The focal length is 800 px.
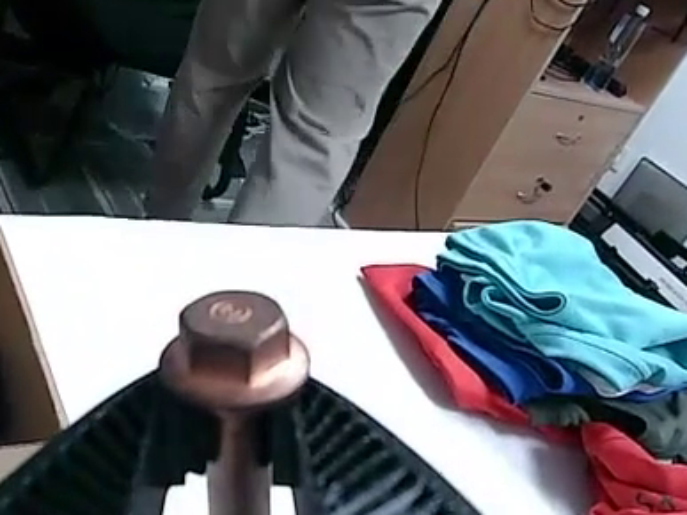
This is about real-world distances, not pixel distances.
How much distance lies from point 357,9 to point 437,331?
30.07 inches

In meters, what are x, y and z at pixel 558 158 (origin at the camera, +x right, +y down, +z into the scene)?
(0.570, -0.263, 2.200)

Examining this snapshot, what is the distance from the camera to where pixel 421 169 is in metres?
2.150

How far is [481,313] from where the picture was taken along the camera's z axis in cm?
55.2

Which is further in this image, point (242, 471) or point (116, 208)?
point (116, 208)

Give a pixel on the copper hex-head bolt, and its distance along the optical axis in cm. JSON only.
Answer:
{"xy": [236, 340], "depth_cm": 11.9}

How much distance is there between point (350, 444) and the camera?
4.41 inches

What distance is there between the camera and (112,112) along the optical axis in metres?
2.229

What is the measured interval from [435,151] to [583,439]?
5.379ft

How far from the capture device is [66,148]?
5.920 feet

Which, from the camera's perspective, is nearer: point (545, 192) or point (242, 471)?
point (242, 471)

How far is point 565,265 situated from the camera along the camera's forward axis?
2.038 ft

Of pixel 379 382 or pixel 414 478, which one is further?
pixel 379 382

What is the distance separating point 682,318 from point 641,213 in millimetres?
2174

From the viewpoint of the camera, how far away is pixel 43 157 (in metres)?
1.876

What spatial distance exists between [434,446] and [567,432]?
108 millimetres

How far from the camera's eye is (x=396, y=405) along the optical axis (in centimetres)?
50.4

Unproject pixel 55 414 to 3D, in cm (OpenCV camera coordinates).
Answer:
(-11.6, 6.4, 31.6)
